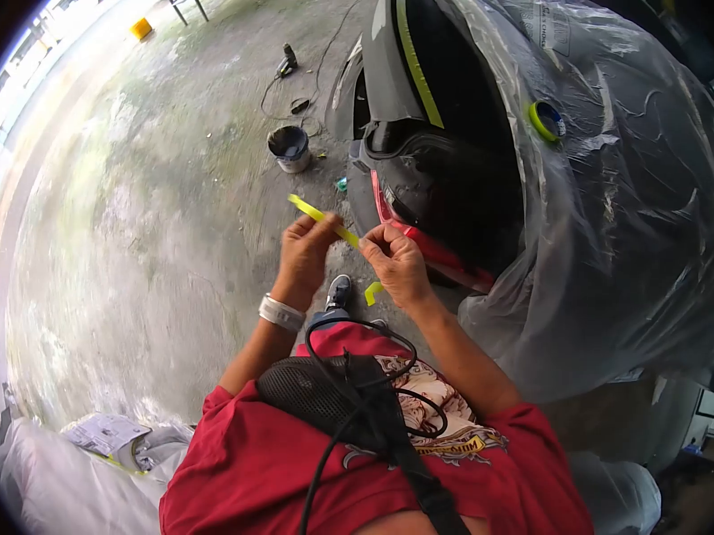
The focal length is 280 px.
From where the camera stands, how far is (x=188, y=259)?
1.44 meters

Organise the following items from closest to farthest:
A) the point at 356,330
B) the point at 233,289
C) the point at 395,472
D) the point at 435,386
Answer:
the point at 395,472
the point at 435,386
the point at 356,330
the point at 233,289

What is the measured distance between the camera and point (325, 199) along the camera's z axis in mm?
1509

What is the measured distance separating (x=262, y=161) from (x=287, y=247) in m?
1.40

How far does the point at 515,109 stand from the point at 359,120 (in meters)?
0.35

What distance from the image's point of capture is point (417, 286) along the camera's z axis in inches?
13.69

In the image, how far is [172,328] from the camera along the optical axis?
1368 mm

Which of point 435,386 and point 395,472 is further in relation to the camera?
point 435,386

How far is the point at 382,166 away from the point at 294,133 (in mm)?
1038

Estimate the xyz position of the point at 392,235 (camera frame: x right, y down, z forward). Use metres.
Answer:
(0.047, -0.043, 0.371)

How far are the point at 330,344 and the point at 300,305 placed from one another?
0.24m

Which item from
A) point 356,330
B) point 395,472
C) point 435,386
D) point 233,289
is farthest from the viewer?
point 233,289

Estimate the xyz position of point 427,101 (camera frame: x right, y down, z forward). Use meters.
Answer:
(0.104, -0.251, 0.350)

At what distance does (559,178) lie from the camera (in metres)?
0.35

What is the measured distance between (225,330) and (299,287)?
1264 mm

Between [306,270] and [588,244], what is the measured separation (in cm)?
47.0

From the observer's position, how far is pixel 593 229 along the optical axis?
0.35m

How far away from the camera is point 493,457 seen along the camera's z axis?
0.21 meters

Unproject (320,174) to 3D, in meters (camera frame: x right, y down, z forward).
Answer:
(-0.217, -0.542, 1.538)

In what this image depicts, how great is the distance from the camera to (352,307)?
4.624 ft

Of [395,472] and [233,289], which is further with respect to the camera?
[233,289]

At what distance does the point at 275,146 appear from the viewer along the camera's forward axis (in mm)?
1318
